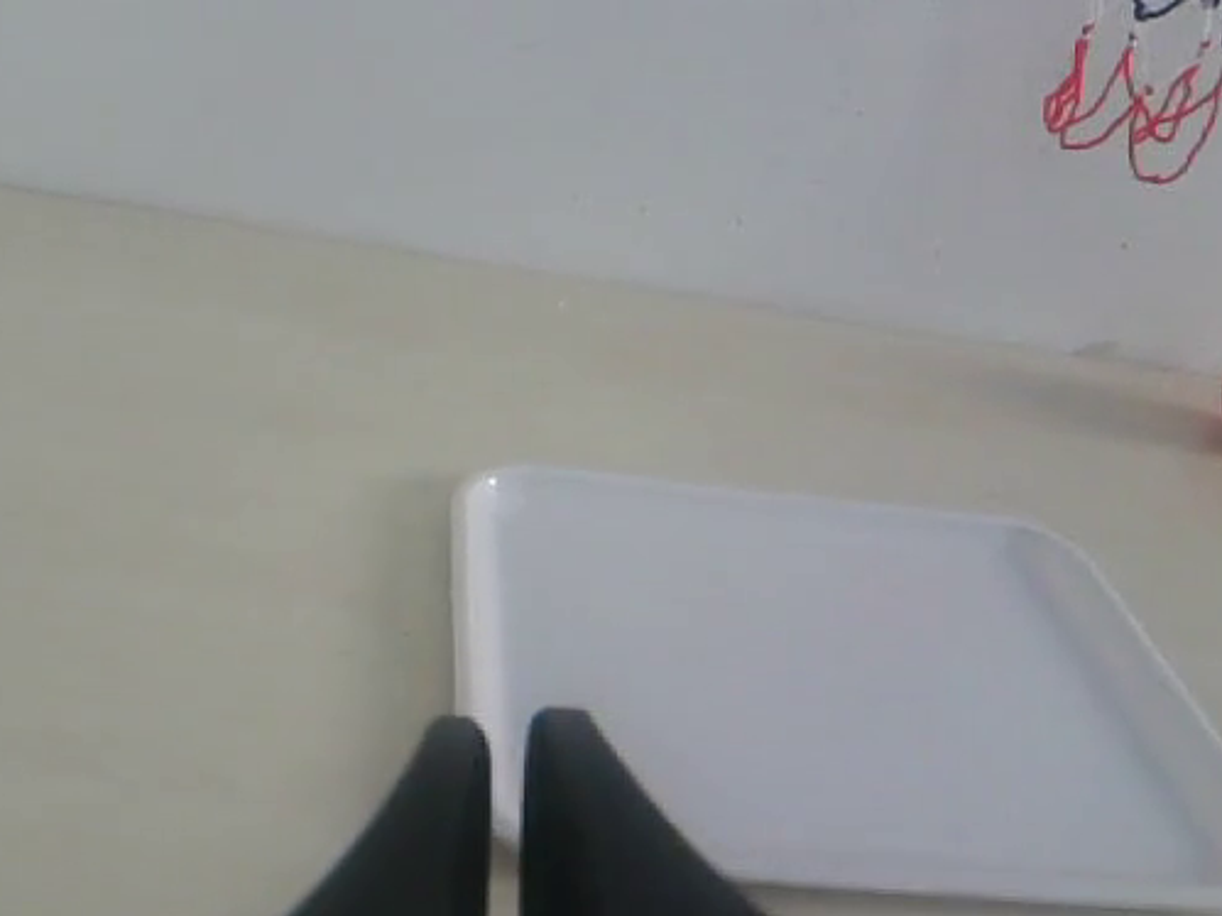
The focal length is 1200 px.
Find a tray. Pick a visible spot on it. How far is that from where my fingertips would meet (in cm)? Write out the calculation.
Where the fingertips would meet: at (523, 854), depth ≈ 12.0 cm
Tray: at (481, 576), depth ≈ 43.0 cm
Ahead = object depth - fingertip depth = 43.0 - 12.0 = 31.0 cm
Right of the fingertips ≈ -1.1 cm
Down from the fingertips ≈ -1.6 cm
Straight-line distance = sqrt(ahead^2 + right^2 + down^2) = sqrt(31.0^2 + (-1.1)^2 + (-1.6)^2) = 31.1 cm
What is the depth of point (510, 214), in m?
0.645
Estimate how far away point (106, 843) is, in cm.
31.6
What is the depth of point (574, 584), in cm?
43.8
